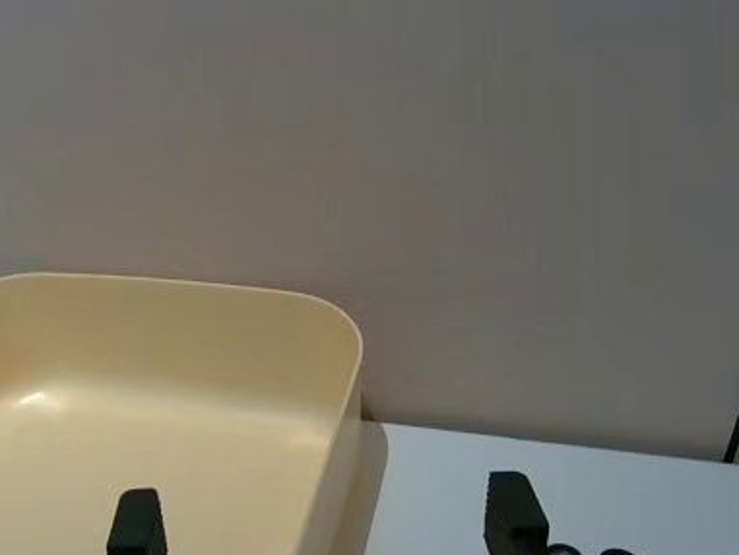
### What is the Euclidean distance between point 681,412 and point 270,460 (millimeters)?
214 millimeters

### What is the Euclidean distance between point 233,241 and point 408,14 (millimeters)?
145 millimeters

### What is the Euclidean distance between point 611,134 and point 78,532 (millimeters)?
311 millimeters

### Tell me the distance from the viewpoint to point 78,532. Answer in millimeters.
367 millimeters

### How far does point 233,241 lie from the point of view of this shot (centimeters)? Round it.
39 centimeters

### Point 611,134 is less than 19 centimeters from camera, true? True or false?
False

